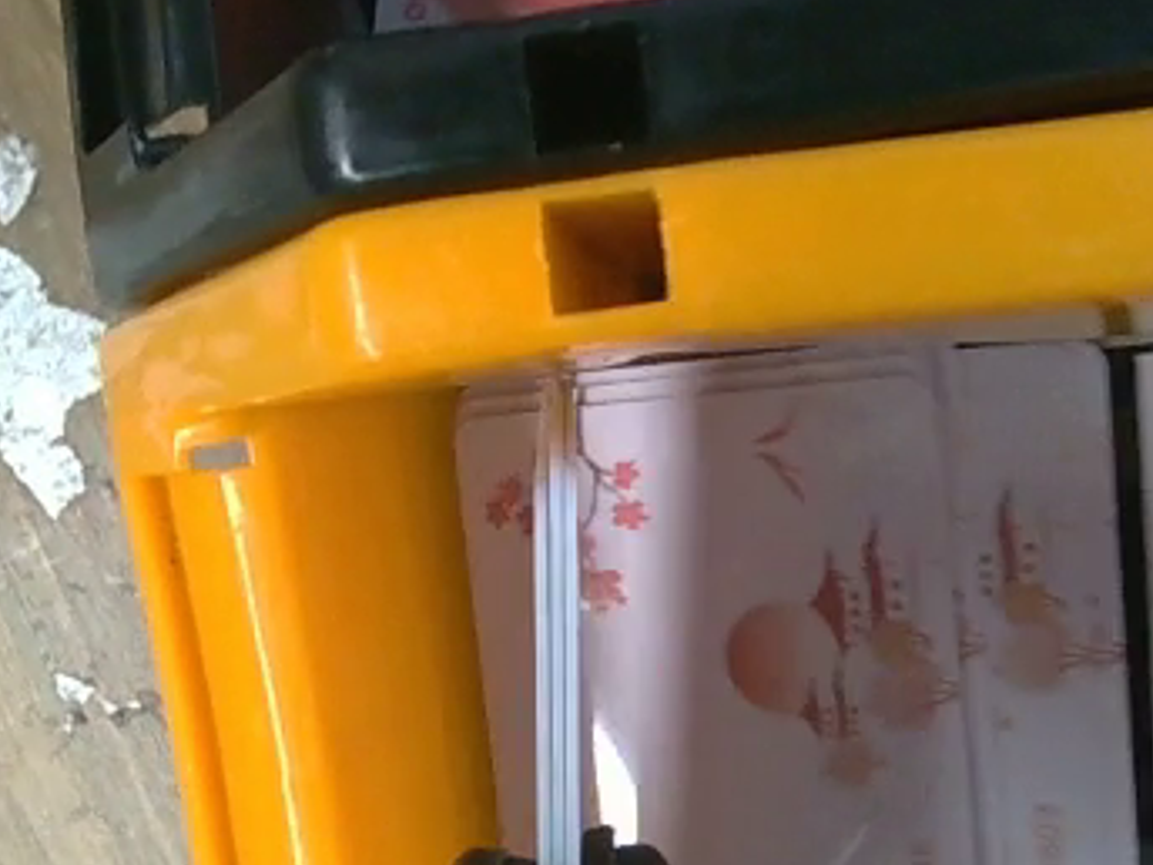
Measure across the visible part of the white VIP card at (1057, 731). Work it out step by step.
True size ≈ 1.6 cm
Edge pixels: (975, 737), (1128, 727)
Size in the image = sqrt((1128 - 975)^2 + (737 - 727)^2) = 153 px
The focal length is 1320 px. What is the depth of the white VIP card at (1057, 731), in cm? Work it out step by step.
Distance = focal length * true size / size in the image = 1320 * 1.6 / 153 = 13.8 cm
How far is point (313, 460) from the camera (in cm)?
12.2
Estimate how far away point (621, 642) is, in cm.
14.9
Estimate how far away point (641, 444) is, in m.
0.15
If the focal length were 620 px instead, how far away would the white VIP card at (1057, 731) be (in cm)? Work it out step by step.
Distance = focal length * true size / size in the image = 620 * 1.6 / 153 = 6.5 cm
